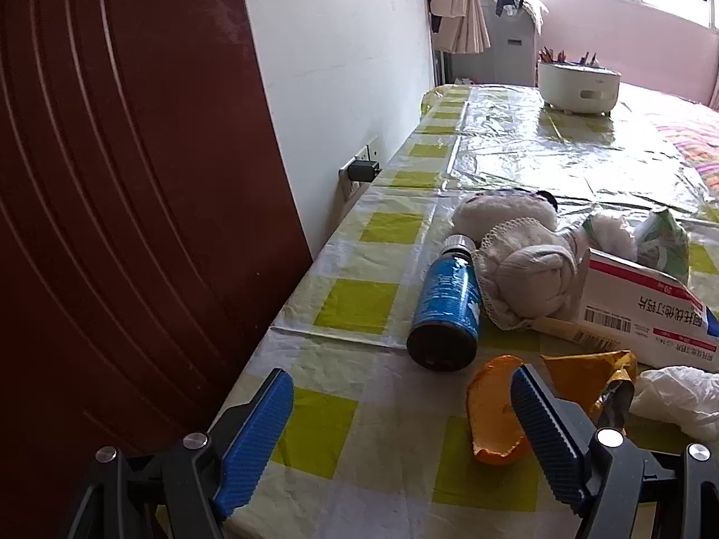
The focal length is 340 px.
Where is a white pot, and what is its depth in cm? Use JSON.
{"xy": [579, 85], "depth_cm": 58.9}
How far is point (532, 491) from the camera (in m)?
0.144
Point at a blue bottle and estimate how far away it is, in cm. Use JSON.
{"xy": [450, 308], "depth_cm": 19.3}
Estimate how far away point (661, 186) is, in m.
0.380
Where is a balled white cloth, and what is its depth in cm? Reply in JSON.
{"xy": [531, 275], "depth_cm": 20.6}
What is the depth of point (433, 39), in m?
1.474
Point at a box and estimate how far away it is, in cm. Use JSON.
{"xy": [648, 314], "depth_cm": 18.5}
